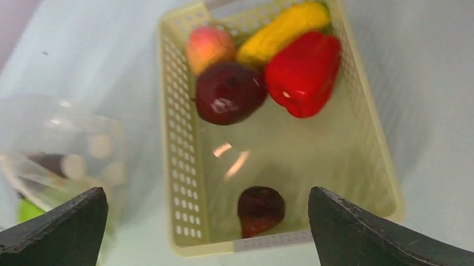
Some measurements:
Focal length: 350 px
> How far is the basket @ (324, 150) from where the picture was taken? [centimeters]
That's 38.8 centimeters.
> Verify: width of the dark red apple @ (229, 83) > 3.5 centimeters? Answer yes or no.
yes
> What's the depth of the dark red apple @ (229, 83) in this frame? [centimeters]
38.1 centimeters from the camera.
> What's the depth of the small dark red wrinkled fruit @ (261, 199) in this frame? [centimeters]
Roughly 35.6 centimeters from the viewpoint.
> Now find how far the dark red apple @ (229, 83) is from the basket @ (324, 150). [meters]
0.130 meters
